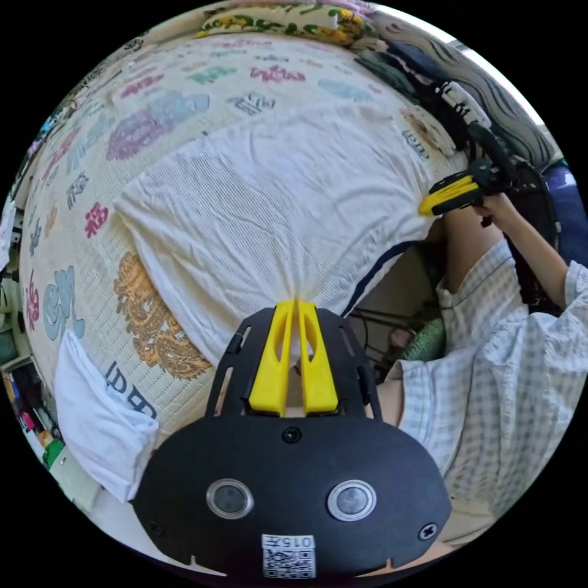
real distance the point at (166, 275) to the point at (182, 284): 24 millimeters.
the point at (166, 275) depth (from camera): 170 millimeters.
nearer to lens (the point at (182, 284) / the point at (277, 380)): The point at (277, 380).
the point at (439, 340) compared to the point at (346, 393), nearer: The point at (346, 393).
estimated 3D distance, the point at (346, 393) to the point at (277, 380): 30 millimeters.
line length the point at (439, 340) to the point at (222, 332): 416 millimeters.
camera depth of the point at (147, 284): 166 millimeters.
